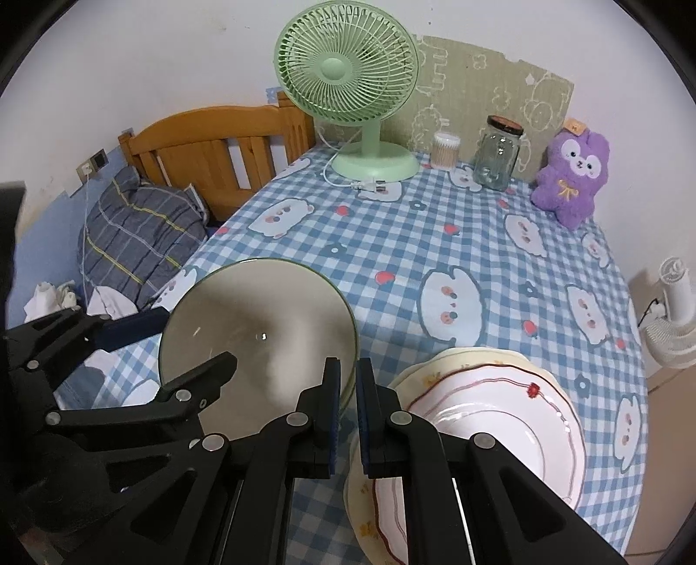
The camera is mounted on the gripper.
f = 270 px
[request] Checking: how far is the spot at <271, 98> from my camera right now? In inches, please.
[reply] Roughly 20.0 inches
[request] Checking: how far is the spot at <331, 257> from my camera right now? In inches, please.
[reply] Roughly 12.8 inches
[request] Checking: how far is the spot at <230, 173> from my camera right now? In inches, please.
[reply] Roughly 28.9 inches
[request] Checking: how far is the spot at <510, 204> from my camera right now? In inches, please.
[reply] Roughly 15.7 inches
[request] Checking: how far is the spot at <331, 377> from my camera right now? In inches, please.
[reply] Roughly 4.0 inches
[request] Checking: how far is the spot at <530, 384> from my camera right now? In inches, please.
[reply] Roughly 6.7 inches
